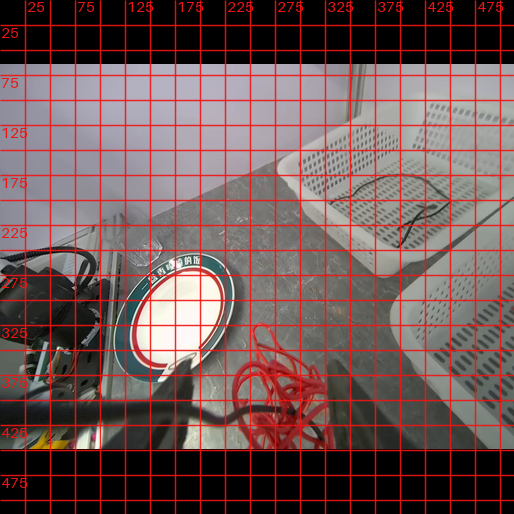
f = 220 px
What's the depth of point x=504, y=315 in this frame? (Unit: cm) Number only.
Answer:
25.3
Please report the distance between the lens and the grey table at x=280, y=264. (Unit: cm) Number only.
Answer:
38.0
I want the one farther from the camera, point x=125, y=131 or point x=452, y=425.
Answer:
point x=125, y=131
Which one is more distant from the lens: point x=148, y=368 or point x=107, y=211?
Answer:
point x=107, y=211
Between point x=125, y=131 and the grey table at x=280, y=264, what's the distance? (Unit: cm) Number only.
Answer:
43.5
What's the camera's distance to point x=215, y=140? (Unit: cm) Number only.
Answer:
54.9
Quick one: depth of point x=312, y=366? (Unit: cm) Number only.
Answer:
27.4
